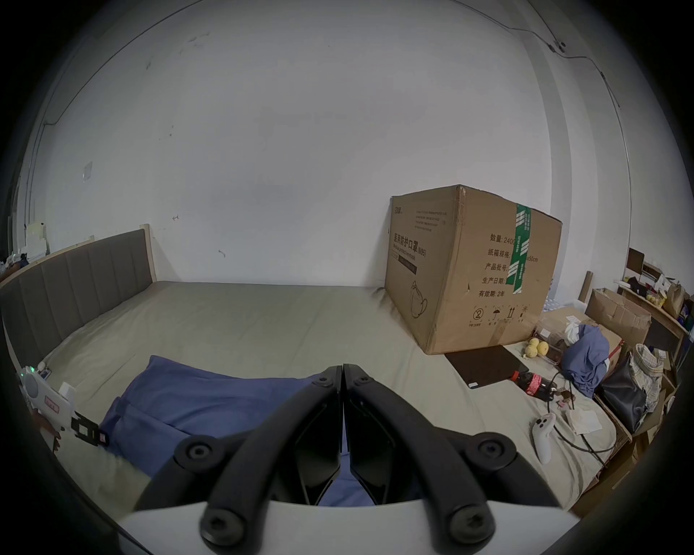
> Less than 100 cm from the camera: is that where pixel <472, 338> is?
yes
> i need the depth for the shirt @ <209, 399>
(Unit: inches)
13.5
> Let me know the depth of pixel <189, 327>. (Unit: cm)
59.4
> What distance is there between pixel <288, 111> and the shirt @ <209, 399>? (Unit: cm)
122.8
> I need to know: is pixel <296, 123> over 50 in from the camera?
no
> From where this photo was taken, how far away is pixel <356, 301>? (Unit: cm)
93.9
